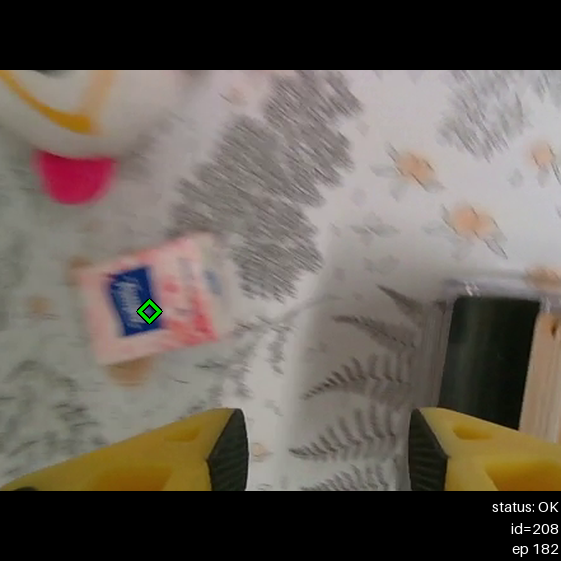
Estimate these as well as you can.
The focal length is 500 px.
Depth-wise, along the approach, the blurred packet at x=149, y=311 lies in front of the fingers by 13.7 cm.
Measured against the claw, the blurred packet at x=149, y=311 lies left.
